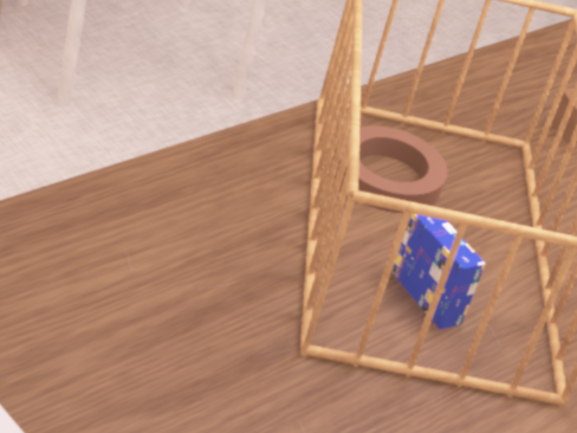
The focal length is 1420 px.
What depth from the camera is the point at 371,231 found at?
1385mm

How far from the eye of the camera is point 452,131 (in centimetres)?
154.8

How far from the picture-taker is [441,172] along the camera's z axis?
4.752ft

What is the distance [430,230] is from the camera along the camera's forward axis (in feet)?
4.196

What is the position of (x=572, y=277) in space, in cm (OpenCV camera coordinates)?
(25.8, 5.5, 128.3)

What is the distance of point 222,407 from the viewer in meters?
1.156

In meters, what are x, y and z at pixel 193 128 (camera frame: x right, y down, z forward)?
(-0.194, -0.180, 2.901)

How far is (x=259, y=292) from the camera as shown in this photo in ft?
4.189

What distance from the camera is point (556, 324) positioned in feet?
4.329

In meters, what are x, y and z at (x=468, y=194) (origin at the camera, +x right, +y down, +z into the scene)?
(0.187, -0.023, 1.470)

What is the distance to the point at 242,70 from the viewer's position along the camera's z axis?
297.3cm

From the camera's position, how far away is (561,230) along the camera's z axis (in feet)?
4.778
